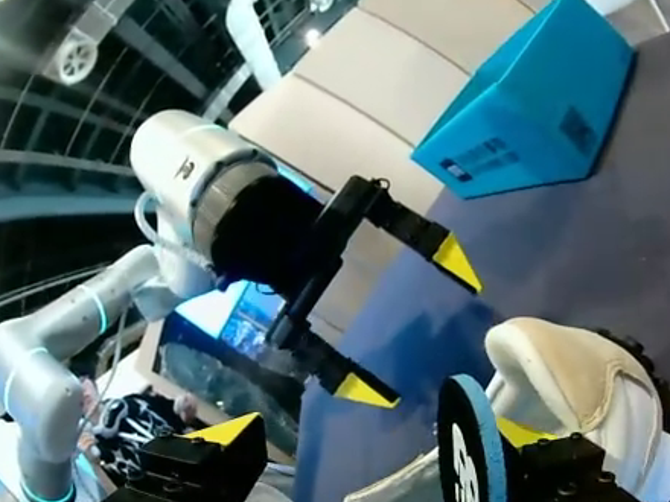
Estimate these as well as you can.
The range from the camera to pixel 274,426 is 2.25 metres.
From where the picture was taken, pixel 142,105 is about 4.01 metres away.
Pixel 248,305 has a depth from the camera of 2.17 metres.
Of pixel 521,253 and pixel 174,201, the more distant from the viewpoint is pixel 521,253.
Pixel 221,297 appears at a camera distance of 1.81 metres.
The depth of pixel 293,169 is 1.87 metres.
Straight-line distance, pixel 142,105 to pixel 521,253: 5.46 metres.
